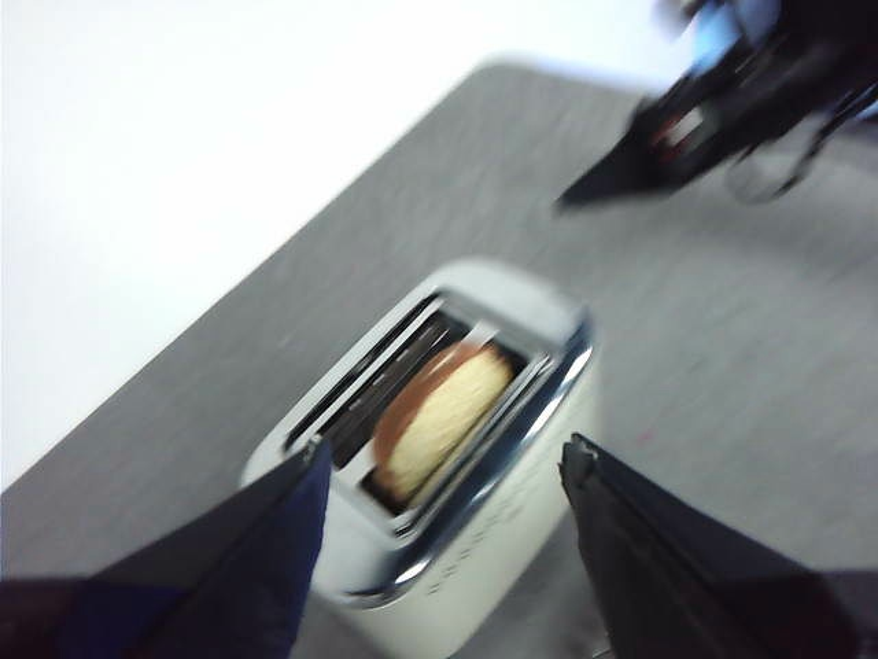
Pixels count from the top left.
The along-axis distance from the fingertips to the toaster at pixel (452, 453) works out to 23 centimetres.
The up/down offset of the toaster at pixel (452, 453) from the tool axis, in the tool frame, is 14 centimetres down.
